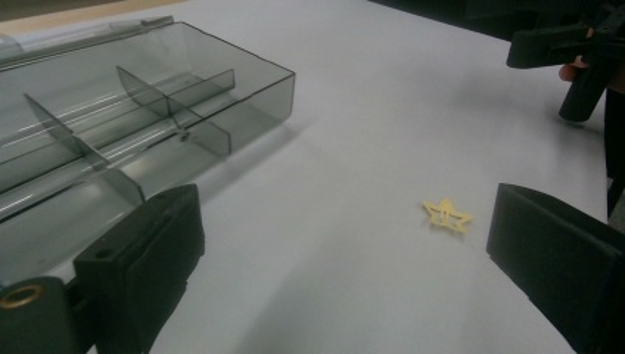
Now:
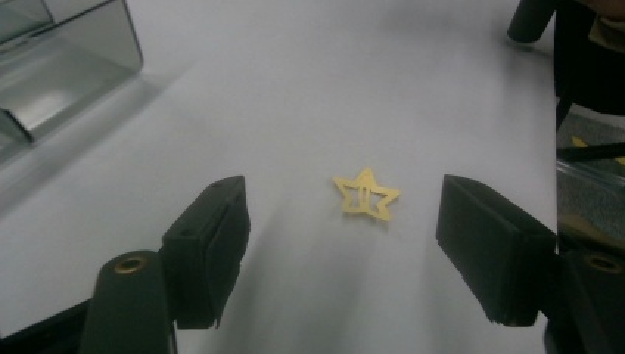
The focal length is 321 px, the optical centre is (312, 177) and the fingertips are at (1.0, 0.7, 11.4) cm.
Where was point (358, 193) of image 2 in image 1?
[440, 214]
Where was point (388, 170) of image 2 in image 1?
[463, 201]
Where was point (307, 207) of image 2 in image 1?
[403, 218]
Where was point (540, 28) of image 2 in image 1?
[588, 111]
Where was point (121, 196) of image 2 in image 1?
[278, 196]
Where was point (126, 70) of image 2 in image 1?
[276, 120]
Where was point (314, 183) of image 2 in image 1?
[408, 204]
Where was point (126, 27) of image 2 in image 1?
[289, 93]
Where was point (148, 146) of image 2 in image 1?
[292, 168]
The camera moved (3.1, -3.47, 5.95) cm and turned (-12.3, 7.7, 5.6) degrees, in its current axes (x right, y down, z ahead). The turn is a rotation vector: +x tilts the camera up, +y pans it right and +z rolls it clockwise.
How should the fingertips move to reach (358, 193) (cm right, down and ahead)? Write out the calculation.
In image 1: (440, 214)
Lens distortion: small
With the camera's turn undone = (440, 214) rotated by (12.3, -7.7, -5.6) degrees = (392, 135)
Shift in y = 135 - 193 = -58 px
Pixels from centre = 135 - 177 = -42 px
Depth = (focal length × move down - pixels from centre × move ahead) / shift = (321 × (-3.47) - (-42) × 5.95) / (-58) = (-1113.87 - (-249.9)) / (-58) = -863.97 / (-58) = 14.9 cm
Right of the camera = (x - centre x) × depth / focal length = (358 - 312) × 14.9 / 321 = 2.1 cm
Down from the camera = (y - centre y) × depth / focal length = (193 - 177) × 14.9 / 321 = 0.7 cm
Offset = (right, down, depth) - fingertips = (2.1, 0.7, 14.9) - (1.0, 0.7, 11.4) = (1.1, 0.0, 3.5) cm
Would the fingertips close on that exact spot? no
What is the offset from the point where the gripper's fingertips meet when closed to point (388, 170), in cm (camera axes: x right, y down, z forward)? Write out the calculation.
In image 1: (463, 201)
Lens distortion: small
With the camera's turn undone = (463, 201) rotated by (12.3, -7.7, -5.6) degrees = (413, 120)
Shift in y = 120 - 170 = -50 px
Pixels from centre = 120 - 177 = -57 px
Depth = (focal length × move down - pixels from centre × move ahead) / shift = (321 × (-3.47) - (-57) × 5.95) / (-50) = (-1113.87 - (-339.15)) / (-50) = -774.72 / (-50) = 15.5 cm
Right of the camera = (x - centre x) × depth / focal length = (388 - 312) × 15.5 / 321 = 3.7 cm
Down from the camera = (y - centre y) × depth / focal length = (170 - 177) × 15.5 / 321 = -0.3 cm
Offset = (right, down, depth) - fingertips = (3.7, -0.3, 15.5) - (1.0, 0.7, 11.4) = (2.7, -1.0, 4.1) cm
Would the fingertips close on that exact spot? no
